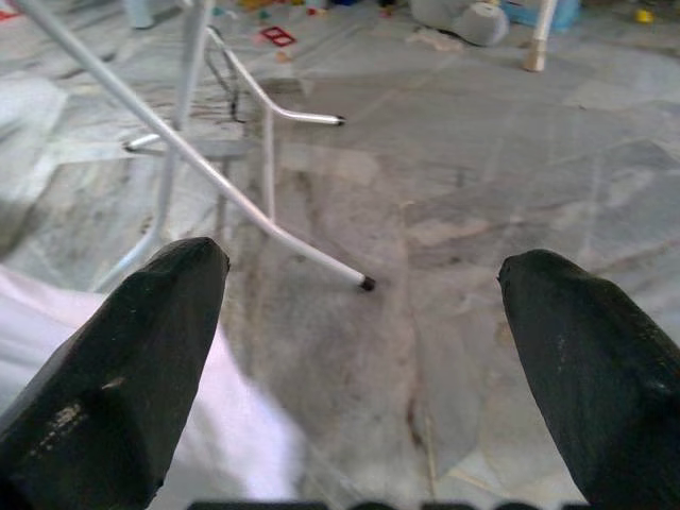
Taking depth into account, what's the distance between the point at (397, 383) and the point at (438, 191) (cm)? Number only.

48.4

Which of the point at (438, 191) and the point at (489, 310) is at the greater distance from the camera?

point at (438, 191)

Compute the depth difference, the point at (489, 182) minus the point at (397, 383). Answer in cm. Number only.

27.9

Looking at this photo, what's the depth of the point at (338, 157) (cm)? Number only.

112.5

please estimate depth for the point at (281, 169)
Answer in cm. Number only.

110.0

Where along the depth axis is the point at (14, 191), counting from the camera (cm)? Number only.

109.4

